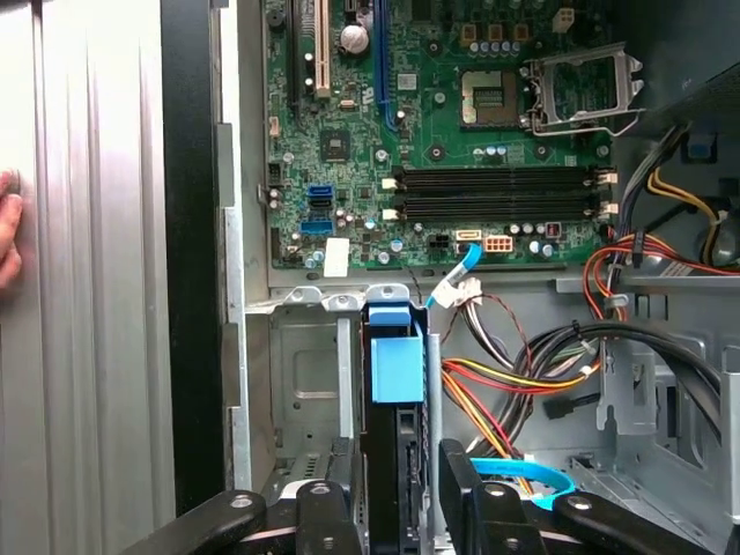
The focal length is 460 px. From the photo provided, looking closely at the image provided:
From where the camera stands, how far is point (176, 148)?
0.547 ft

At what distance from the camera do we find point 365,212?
0.325 m

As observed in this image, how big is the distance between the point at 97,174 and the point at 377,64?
225mm

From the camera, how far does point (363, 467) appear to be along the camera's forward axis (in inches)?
7.49

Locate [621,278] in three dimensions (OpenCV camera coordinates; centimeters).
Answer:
(17.1, -0.4, 30.9)

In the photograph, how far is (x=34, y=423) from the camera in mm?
346

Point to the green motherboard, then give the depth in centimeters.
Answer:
(463, 128), 32.5 centimeters

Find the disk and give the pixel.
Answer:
[393,387]

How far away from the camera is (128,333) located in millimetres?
346

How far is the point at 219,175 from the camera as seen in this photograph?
17.2 cm

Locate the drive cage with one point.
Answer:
[303,383]

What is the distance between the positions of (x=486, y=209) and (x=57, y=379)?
0.345 m

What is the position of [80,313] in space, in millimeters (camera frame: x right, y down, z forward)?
(-221, 23, 345)

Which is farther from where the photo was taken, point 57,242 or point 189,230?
point 57,242

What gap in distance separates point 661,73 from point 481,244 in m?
0.151

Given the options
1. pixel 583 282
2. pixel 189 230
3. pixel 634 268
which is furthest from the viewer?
pixel 583 282

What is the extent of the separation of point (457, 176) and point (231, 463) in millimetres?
235

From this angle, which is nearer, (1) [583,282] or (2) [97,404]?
(1) [583,282]

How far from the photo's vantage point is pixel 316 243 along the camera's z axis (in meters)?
0.326

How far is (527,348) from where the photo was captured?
296 millimetres
